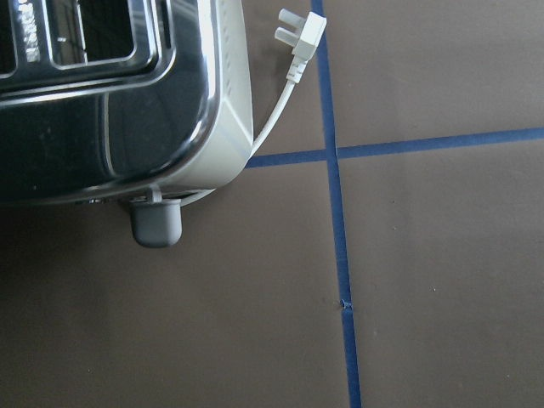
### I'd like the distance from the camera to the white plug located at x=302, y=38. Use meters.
0.309

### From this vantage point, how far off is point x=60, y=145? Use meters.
0.167

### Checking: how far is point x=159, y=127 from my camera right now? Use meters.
0.167

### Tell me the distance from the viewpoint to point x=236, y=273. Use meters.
0.351

